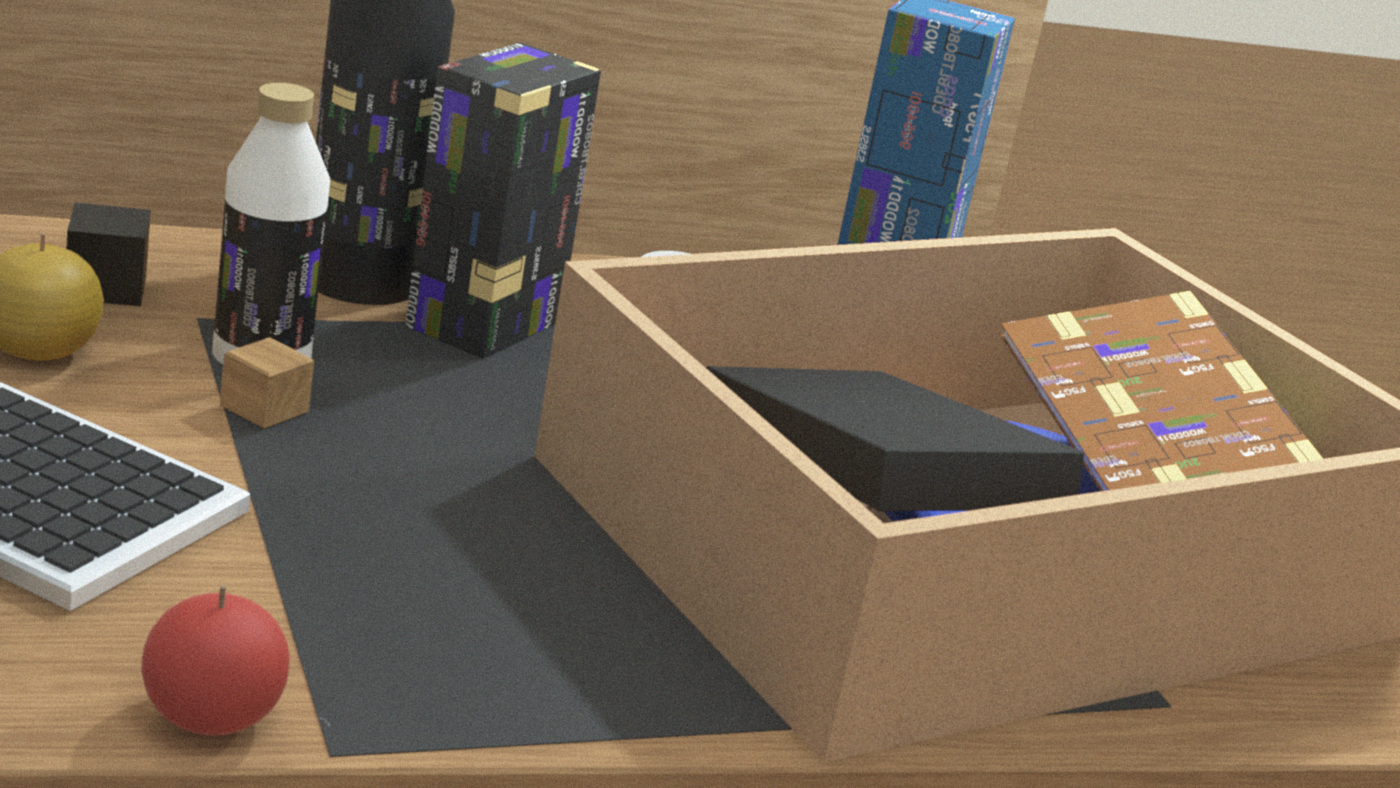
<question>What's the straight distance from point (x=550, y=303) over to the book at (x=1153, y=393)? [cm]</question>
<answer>39.3 cm</answer>
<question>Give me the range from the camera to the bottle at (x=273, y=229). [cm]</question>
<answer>119.4 cm</answer>
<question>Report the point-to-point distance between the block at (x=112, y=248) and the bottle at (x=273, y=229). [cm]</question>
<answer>13.5 cm</answer>
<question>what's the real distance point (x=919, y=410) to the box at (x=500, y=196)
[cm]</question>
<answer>30.8 cm</answer>
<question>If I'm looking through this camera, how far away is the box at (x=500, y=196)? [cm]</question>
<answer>126.1 cm</answer>
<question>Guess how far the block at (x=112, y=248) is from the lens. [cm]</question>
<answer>127.0 cm</answer>
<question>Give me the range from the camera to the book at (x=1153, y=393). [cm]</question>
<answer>117.7 cm</answer>
